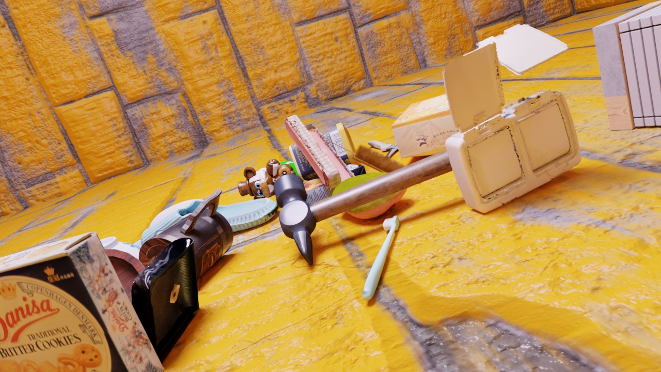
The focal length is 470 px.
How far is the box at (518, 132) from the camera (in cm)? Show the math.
Opposite edges: (512, 27), (512, 199)
True size parallel to the image plane ≈ 18.6 cm
Size in pixels = 199 - 27 = 172 px
Distance = focal length * true size / size in pixels = 470 * 18.6 / 172 = 50.8 cm
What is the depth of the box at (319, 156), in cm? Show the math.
Opposite edges: (290, 116), (340, 182)
True size parallel to the image plane ≈ 13.4 cm
Size in pixels = sqrt((340 - 290)^2 + (182 - 116)^2) = 83 px
Distance = focal length * true size / size in pixels = 470 * 13.4 / 83 = 75.9 cm
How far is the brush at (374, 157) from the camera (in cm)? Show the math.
Opposite edges: (355, 151), (396, 169)
True size parallel to the image plane ≈ 7.4 cm
Size in pixels = sqrt((396 - 355)^2 + (169 - 151)^2) = 45 px
Distance = focal length * true size / size in pixels = 470 * 7.4 / 45 = 77.3 cm
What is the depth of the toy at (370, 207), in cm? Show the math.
Opposite edges: (332, 194), (406, 189)
True size parallel to the image plane ≈ 10.3 cm
Size in pixels = sqrt((406 - 332)^2 + (194 - 189)^2) = 74 px
Distance = focal length * true size / size in pixels = 470 * 10.3 / 74 = 65.4 cm
